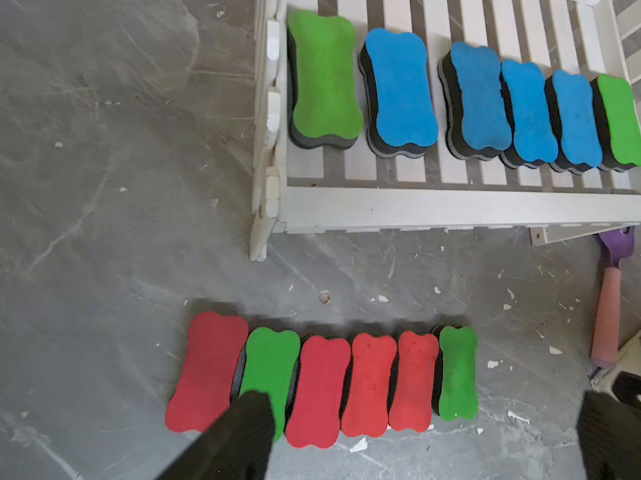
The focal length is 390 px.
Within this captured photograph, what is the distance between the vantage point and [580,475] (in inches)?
14.31

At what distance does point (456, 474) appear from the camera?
0.346 metres

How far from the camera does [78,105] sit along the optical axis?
337 mm

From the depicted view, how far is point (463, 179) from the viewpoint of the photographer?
0.239 m

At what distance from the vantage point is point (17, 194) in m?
0.324

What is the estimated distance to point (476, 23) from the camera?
0.859ft

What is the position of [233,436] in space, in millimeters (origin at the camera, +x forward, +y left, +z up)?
(95, 16, -38)

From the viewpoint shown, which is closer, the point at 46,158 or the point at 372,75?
the point at 372,75

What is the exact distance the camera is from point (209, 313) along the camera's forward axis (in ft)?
1.043

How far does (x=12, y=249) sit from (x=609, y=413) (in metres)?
0.355

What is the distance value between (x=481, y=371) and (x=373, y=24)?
30.3 cm

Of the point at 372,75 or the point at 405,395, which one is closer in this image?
the point at 372,75

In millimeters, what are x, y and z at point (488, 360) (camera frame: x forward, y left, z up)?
(366, -163, -110)

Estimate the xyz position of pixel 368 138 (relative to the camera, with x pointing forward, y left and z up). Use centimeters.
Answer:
(22.4, -2.9, 5.5)

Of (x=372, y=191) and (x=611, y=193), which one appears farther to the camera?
(x=611, y=193)

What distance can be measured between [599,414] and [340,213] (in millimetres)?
152

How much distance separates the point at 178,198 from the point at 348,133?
0.180 meters

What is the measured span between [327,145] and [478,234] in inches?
9.21

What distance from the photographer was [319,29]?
0.213 meters

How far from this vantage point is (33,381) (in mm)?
312

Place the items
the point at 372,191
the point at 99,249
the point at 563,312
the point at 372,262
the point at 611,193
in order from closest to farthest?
the point at 372,191 → the point at 611,193 → the point at 99,249 → the point at 372,262 → the point at 563,312

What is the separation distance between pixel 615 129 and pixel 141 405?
387mm

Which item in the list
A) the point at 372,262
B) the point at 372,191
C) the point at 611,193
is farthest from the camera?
the point at 372,262
